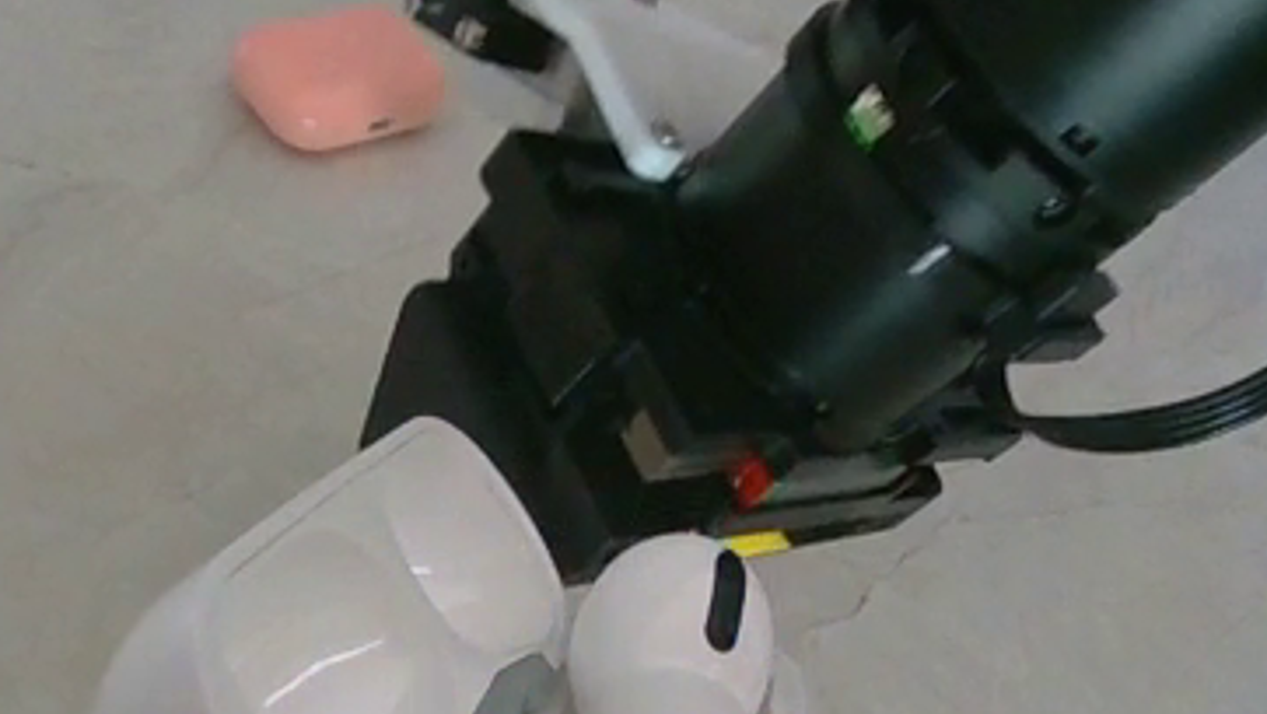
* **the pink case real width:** 6.0 cm
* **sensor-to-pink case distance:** 39.8 cm
